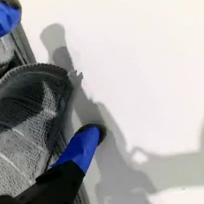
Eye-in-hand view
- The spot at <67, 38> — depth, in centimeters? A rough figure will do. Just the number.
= 15
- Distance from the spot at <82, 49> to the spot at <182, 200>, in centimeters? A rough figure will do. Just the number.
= 10
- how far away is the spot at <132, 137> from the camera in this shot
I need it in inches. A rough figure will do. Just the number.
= 5
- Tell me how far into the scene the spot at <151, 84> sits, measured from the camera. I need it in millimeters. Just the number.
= 121
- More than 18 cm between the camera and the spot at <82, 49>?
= nope
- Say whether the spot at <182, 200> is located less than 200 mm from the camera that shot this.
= yep
